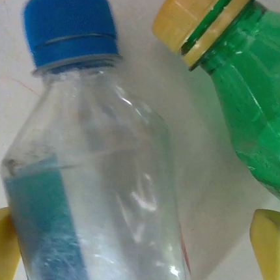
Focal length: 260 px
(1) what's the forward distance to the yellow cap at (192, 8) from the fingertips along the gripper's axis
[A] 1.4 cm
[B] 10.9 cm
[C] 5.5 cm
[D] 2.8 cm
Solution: A
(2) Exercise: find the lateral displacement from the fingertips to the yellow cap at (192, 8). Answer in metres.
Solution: Right 0.015 m
